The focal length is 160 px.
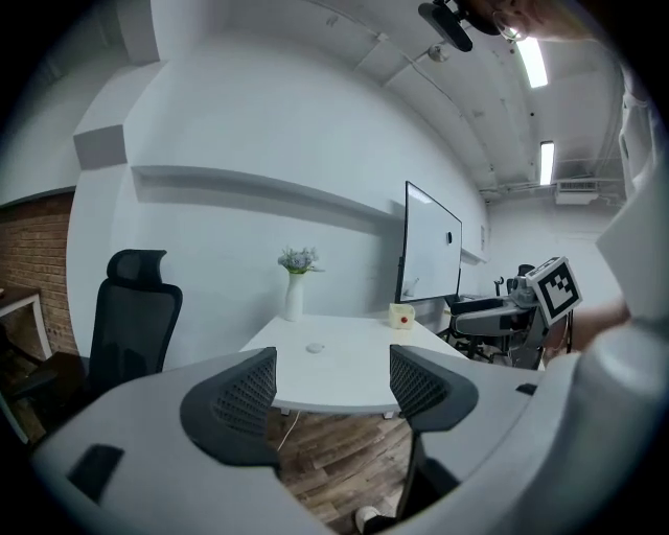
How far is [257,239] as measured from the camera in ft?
2.80

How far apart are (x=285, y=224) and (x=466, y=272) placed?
3.15 metres

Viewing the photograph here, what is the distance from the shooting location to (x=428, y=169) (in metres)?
1.43

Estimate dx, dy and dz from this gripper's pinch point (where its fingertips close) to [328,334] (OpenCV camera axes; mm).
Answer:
(-22, 220, 522)

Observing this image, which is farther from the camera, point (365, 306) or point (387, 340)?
point (365, 306)

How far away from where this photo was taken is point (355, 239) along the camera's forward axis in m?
1.19

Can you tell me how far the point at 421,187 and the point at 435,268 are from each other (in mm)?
821

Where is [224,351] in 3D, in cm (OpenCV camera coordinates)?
(-66.3, 50.4, 79.5)

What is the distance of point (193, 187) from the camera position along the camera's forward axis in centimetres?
64.2

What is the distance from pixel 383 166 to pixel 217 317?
155.5 cm

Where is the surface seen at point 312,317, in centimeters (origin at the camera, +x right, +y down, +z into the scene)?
(-10.8, 25.5, 82.5)

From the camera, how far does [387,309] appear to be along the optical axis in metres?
1.43

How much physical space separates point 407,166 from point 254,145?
1.29 meters

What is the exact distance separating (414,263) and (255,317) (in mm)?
1136

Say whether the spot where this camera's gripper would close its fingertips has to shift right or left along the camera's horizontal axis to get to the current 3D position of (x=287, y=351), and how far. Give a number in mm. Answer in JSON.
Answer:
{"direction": "left", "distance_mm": 152}

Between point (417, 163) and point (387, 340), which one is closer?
point (387, 340)

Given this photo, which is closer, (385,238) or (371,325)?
(371,325)

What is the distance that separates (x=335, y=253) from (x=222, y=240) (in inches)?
28.24

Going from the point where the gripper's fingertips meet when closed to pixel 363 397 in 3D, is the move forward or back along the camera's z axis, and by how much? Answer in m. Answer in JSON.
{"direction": "forward", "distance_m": 0.193}

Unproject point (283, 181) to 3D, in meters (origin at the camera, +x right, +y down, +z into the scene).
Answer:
(-0.256, -0.473, 0.755)

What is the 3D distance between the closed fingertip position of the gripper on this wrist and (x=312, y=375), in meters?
0.35

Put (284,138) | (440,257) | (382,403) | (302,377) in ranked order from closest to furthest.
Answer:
1. (382,403)
2. (302,377)
3. (284,138)
4. (440,257)

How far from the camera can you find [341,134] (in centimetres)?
88.9

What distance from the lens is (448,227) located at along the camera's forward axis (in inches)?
54.24

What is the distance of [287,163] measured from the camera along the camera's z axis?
0.75 metres

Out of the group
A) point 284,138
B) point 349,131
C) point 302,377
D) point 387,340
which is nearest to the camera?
point 302,377

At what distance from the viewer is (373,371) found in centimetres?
40.3
